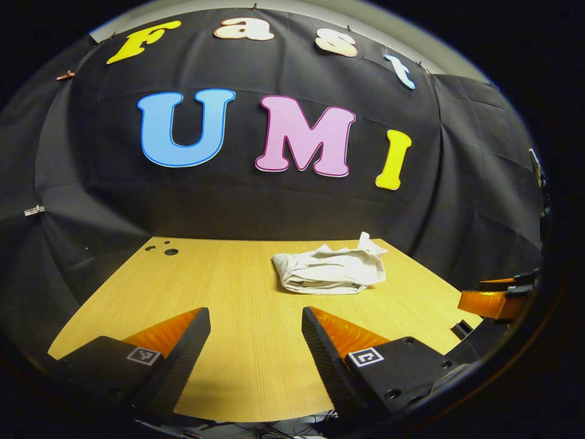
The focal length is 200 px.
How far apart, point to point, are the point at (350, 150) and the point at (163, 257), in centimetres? 81.8 cm
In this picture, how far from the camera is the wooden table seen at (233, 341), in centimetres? 29.3 cm
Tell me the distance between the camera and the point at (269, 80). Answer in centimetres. 49.3 cm
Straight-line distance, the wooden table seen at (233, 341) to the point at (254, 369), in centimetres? 8.0 cm
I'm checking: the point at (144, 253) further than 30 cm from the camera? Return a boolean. true
